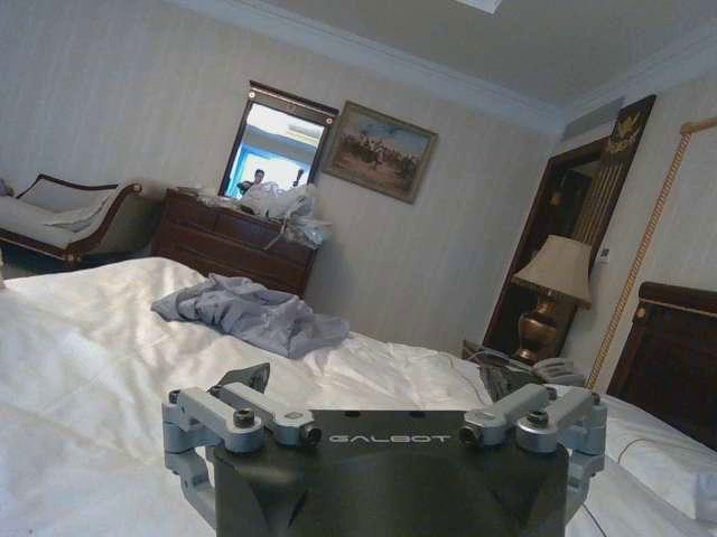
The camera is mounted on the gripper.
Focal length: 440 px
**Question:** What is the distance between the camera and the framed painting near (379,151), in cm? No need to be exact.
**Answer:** 365

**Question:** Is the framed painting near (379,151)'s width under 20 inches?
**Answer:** No

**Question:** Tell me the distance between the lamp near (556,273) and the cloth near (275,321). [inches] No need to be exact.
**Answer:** 67

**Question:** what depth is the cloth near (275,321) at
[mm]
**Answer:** 1245

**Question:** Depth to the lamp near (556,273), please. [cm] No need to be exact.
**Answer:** 232

